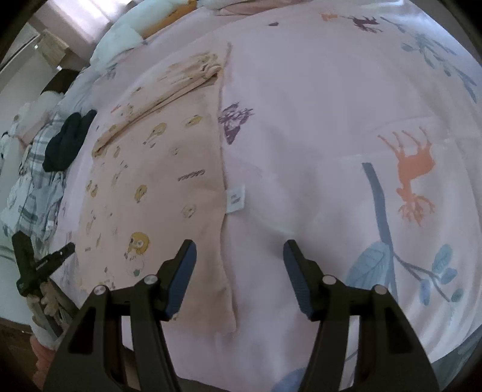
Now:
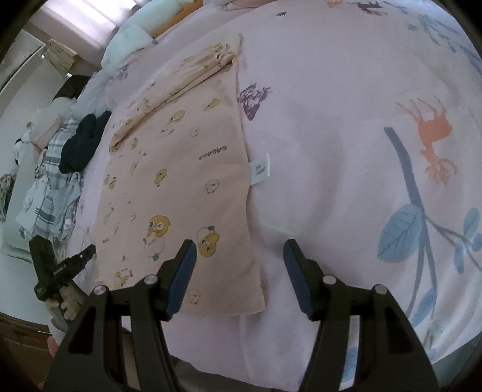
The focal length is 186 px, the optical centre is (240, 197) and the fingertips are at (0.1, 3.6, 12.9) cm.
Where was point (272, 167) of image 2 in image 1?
[247, 198]
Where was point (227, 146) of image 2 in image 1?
[205, 170]
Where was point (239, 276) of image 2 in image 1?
[212, 300]
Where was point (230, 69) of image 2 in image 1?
[214, 82]
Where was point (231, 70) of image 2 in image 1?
[216, 85]
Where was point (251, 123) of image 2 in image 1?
[230, 148]
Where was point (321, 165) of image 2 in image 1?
[294, 199]
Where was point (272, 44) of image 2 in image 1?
[260, 58]
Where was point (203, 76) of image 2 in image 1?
[188, 87]
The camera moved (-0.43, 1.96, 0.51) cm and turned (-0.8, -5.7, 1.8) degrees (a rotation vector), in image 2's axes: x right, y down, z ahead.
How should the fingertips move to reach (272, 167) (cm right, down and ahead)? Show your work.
Same point in image 1: (247, 198)
Lens distortion: small
With the camera's turn undone = (247, 198) rotated by (0.8, 5.7, -1.8) degrees = (266, 195)
Parallax in y = 195 - 167 = 28 px
Pixels from centre = 195 - 197 = -2 px
Depth = (focal length * move down - pixels from centre * move ahead) / parallax = (186 * 1.96 - (-2) * 0.51) / 28 = (364.56 - (-1.02)) / 28 = 365.58 / 28 = 13.1 cm
Right of the camera = (x - centre x) * depth / focal length = (272 - 240) * 13.1 / 186 = 2.3 cm
Down from the camera = (y - centre y) * depth / focal length = (167 - 197) * 13.1 / 186 = -2.1 cm
Offset = (right, down, depth) - fingertips = (2.3, -2.1, 13.1) - (0.1, 3.6, 12.9) = (2.2, -5.7, 0.2) cm
Between the fingers? no
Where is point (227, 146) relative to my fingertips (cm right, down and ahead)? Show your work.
Same point in image 1: (205, 170)
Lens distortion: small
With the camera's turn undone = (205, 170) rotated by (0.8, 5.7, -1.8) degrees = (223, 169)
Parallax in y = 169 - 146 = 23 px
Pixels from centre = 169 - 197 = -28 px
Depth = (focal length * move down - pixels from centre * move ahead) / parallax = (186 * 1.96 - (-28) * 0.51) / 23 = (364.56 - (-14.28)) / 23 = 378.84 / 23 = 16.5 cm
Right of the camera = (x - centre x) * depth / focal length = (227 - 240) * 16.5 / 186 = -1.2 cm
Down from the camera = (y - centre y) * depth / focal length = (146 - 197) * 16.5 / 186 = -4.5 cm
Offset = (right, down, depth) - fingertips = (-1.2, -4.5, 16.5) - (0.1, 3.6, 12.9) = (-1.3, -8.1, 3.6) cm
Between the fingers? no
